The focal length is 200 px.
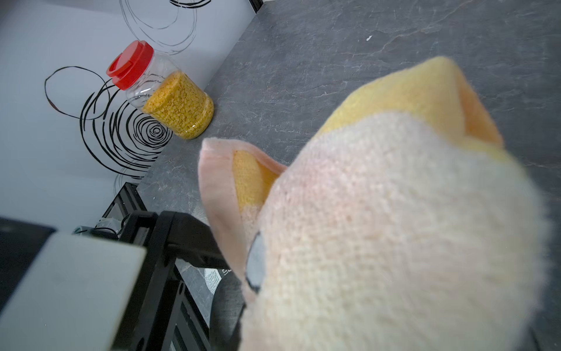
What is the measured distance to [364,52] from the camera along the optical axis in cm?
37.6

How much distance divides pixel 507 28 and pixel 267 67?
0.421 metres

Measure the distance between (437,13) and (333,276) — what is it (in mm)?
477

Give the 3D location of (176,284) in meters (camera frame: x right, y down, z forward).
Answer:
(-0.073, 0.077, 0.147)

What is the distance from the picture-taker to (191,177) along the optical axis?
1.607 ft

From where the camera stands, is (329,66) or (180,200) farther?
(180,200)

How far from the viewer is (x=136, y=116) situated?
1.933ft

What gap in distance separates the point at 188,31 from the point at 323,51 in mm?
437

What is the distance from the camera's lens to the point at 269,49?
1.762 ft

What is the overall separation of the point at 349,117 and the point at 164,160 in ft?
2.056

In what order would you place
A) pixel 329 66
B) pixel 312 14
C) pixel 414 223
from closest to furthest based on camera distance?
pixel 414 223, pixel 329 66, pixel 312 14

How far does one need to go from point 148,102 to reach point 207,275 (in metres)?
0.374

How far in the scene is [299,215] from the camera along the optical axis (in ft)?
0.184

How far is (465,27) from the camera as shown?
30.0 centimetres

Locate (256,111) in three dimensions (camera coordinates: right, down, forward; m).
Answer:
(-0.042, -0.139, 0.464)

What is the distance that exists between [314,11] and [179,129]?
1.472 ft

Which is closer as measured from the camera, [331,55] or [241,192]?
[241,192]

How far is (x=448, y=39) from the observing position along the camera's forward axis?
0.306m

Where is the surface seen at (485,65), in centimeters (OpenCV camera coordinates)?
(28.9, -14.0, 26.8)

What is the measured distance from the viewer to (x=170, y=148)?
0.590 meters

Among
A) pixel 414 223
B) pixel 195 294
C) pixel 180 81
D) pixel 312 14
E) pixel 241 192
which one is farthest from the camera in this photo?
pixel 312 14

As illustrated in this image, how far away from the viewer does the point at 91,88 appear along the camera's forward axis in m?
0.503

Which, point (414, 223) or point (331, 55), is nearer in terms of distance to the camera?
point (414, 223)
